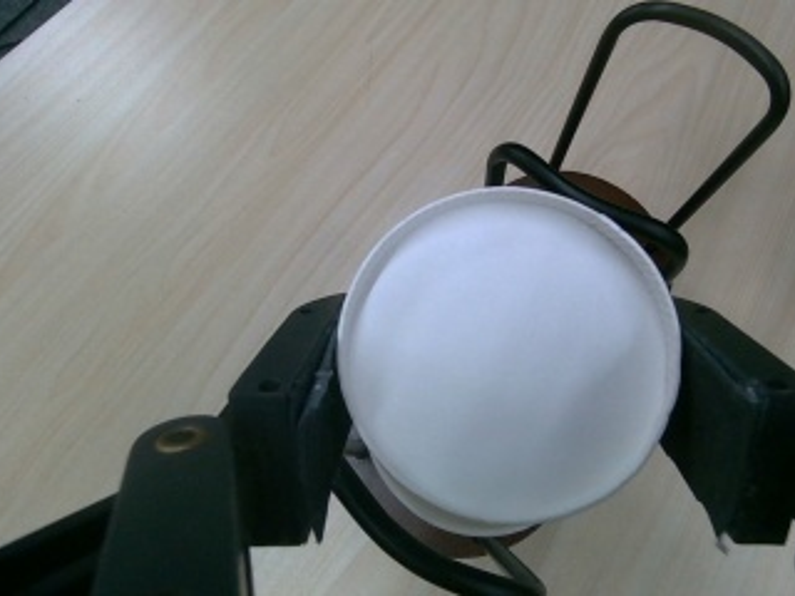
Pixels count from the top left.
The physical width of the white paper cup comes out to 52 mm.
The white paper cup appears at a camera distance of 83 mm.
